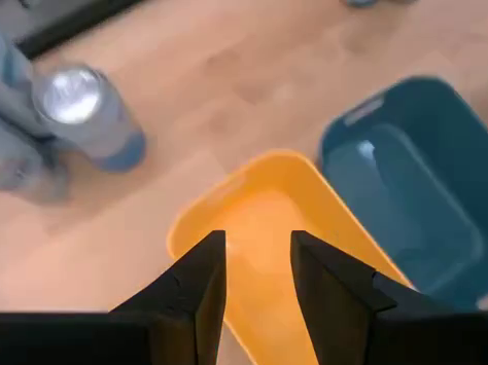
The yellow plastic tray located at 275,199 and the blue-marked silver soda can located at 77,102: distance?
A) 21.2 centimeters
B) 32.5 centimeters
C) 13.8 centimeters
A
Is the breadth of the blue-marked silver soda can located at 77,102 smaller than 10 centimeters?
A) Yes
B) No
A
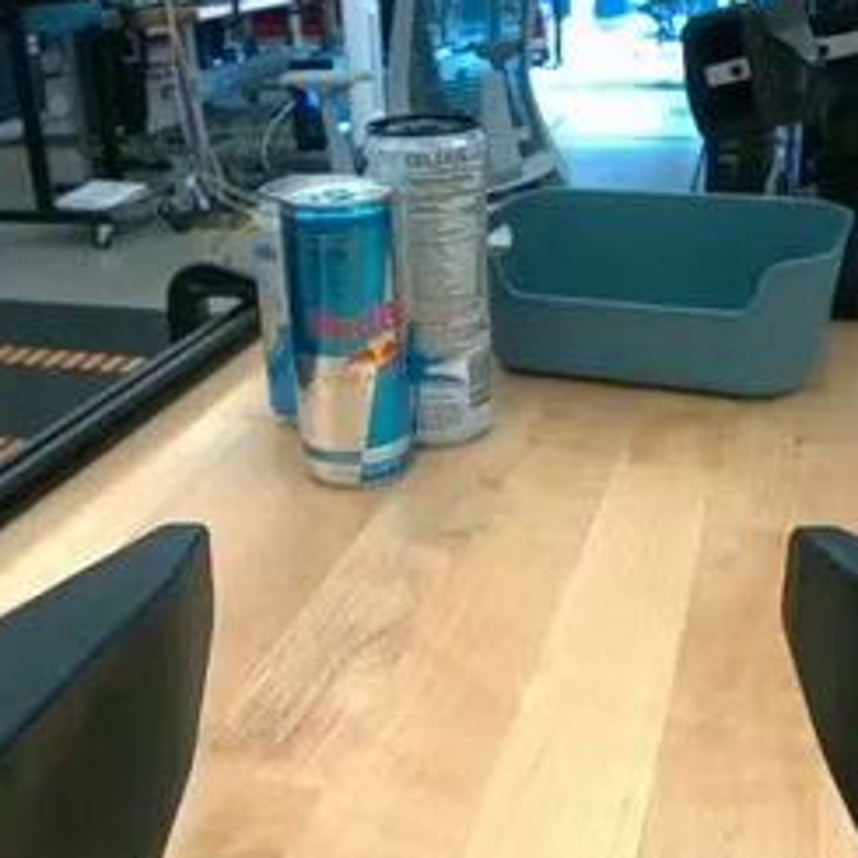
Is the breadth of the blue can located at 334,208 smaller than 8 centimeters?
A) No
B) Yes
B
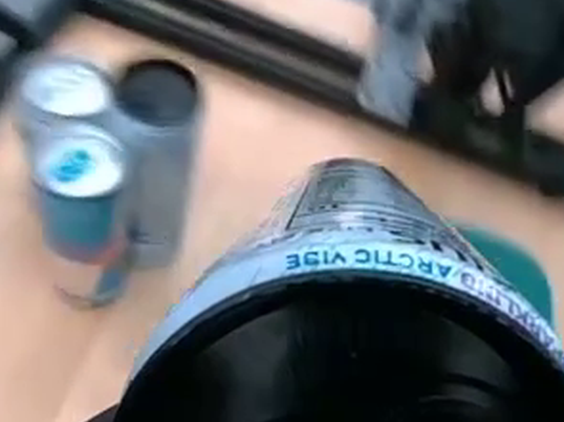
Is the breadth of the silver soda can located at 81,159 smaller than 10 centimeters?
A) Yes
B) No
A
